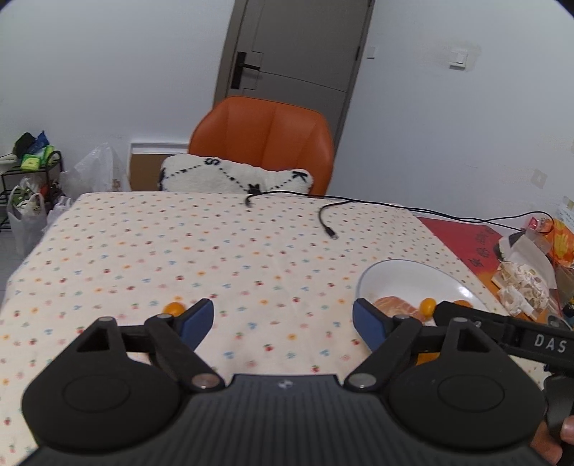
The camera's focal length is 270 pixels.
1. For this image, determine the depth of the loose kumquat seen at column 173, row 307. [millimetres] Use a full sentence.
The loose kumquat seen at column 173, row 307 is at a depth of 215 millimetres.
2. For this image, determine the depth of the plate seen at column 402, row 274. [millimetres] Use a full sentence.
The plate seen at column 402, row 274 is at a depth of 321 millimetres.
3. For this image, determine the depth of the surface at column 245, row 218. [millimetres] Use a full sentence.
The surface at column 245, row 218 is at a depth of 420 millimetres.
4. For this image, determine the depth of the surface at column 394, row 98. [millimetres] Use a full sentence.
The surface at column 394, row 98 is at a depth of 1241 millimetres.
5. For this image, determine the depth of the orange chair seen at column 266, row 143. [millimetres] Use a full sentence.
The orange chair seen at column 266, row 143 is at a depth of 881 millimetres.
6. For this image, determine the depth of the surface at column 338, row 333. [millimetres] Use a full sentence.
The surface at column 338, row 333 is at a depth of 258 millimetres.
